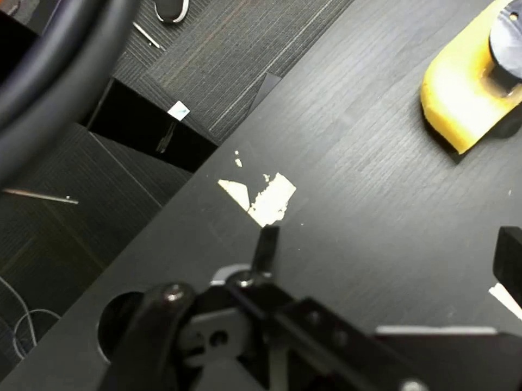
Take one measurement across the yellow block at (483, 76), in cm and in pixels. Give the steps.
Real size: about 7.8 cm
Edge pixels: (451, 41), (512, 108)
Size in pixels = sqrt((512 - 451)^2 + (108 - 41)^2) = 91 px
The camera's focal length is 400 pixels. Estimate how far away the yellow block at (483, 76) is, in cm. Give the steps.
Distance from the camera = focal length * real size / size in pixels = 400 * 7.8 / 91 = 34.3 cm
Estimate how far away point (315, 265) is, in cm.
36.9
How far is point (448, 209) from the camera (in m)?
0.361
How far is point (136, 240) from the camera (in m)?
0.393
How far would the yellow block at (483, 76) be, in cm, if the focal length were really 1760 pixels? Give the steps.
Distance from the camera = focal length * real size / size in pixels = 1760 * 7.8 / 91 = 150.9 cm
